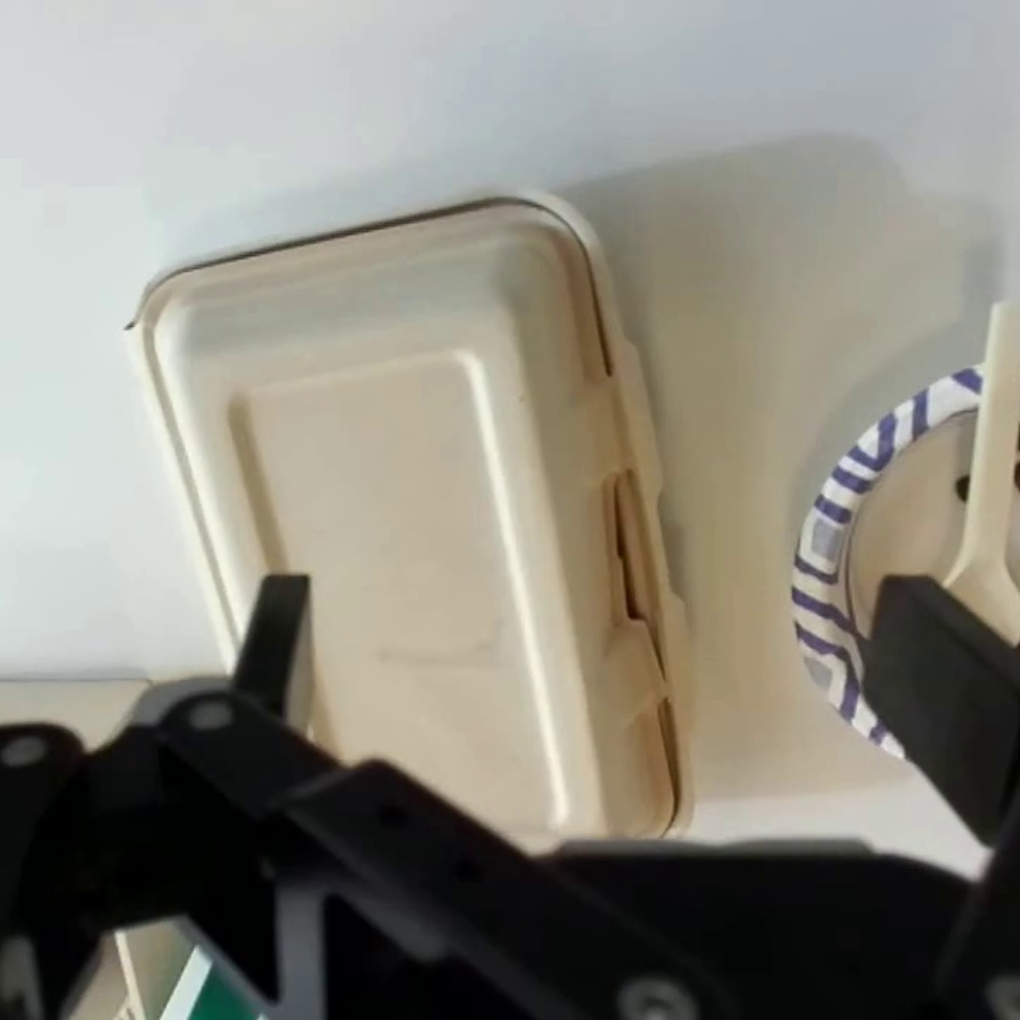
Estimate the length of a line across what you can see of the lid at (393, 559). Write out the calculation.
Physical size ≈ 14.8 cm
Edge pixels: (225, 610), (655, 482)
Apparent size = sqrt((655 - 225)^2 + (610 - 482)^2) = 449 px
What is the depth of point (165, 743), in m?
0.112
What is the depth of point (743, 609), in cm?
38.6
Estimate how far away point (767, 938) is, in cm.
8.5
